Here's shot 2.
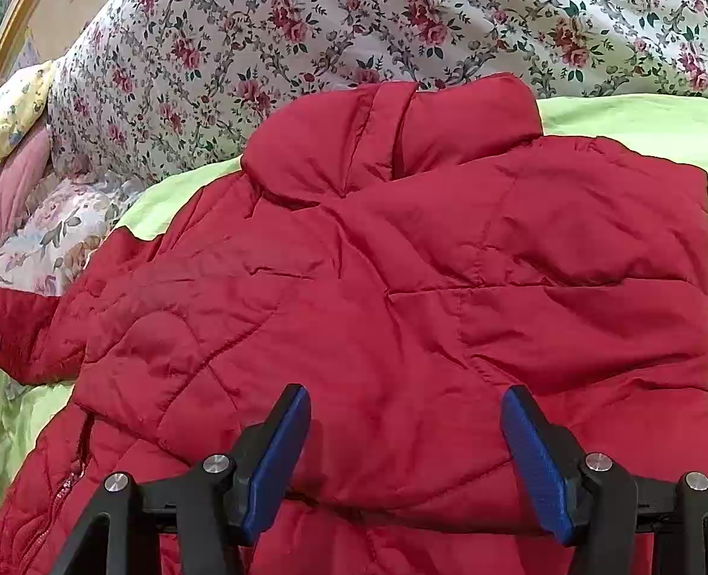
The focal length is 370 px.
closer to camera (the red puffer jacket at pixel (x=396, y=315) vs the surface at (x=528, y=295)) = surface at (x=528, y=295)
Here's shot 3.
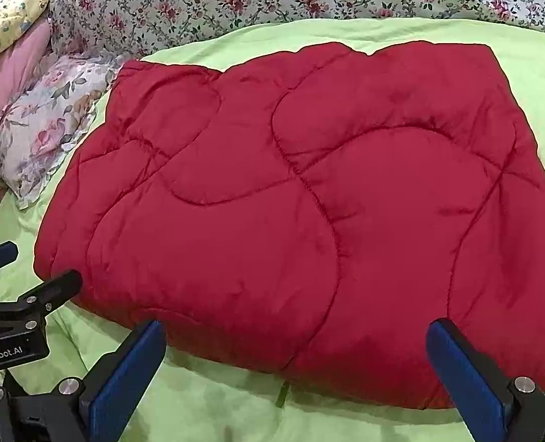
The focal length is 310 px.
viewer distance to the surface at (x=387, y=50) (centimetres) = 23.3
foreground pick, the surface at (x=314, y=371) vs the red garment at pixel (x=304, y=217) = surface at (x=314, y=371)
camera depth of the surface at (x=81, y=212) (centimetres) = 25.4
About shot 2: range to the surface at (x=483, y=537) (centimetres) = 9.8
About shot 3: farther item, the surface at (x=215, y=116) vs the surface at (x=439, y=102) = surface at (x=215, y=116)
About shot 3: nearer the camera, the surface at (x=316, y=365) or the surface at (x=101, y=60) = surface at (x=316, y=365)
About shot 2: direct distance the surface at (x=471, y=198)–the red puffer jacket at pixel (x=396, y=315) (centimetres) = 6.6
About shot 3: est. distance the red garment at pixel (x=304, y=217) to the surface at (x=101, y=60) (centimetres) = 74.8
